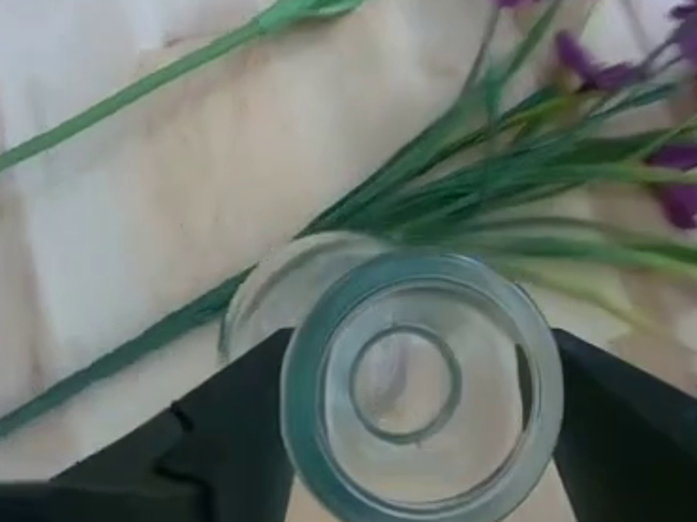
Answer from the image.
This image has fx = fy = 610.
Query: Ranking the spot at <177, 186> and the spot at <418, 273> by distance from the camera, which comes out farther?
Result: spot at <177, 186>
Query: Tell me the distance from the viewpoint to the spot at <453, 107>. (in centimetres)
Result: 21.0
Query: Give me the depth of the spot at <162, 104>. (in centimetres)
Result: 20.6
